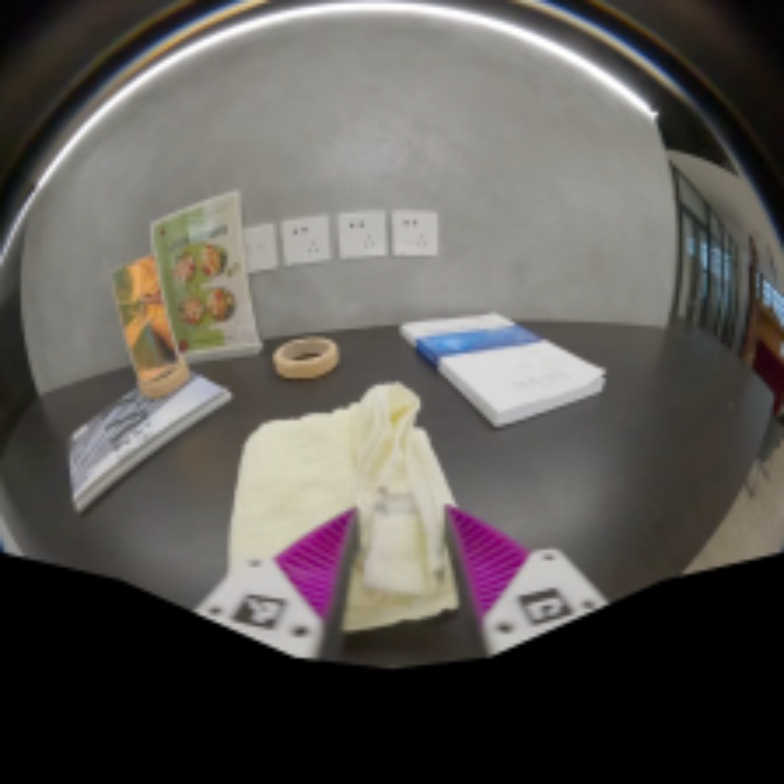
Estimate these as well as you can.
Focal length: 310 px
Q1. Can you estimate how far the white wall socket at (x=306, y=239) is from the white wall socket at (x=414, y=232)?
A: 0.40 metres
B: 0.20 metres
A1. B: 0.20 metres

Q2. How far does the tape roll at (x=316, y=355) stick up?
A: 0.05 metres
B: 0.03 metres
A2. B: 0.03 metres

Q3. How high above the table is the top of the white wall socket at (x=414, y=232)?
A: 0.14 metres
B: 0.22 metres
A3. B: 0.22 metres

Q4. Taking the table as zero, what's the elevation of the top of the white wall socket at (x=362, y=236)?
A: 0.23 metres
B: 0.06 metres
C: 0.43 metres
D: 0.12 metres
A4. A: 0.23 metres

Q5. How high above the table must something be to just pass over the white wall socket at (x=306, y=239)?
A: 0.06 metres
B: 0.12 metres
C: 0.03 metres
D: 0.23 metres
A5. D: 0.23 metres

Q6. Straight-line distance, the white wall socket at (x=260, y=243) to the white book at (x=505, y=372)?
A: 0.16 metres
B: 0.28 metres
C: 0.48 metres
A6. C: 0.48 metres

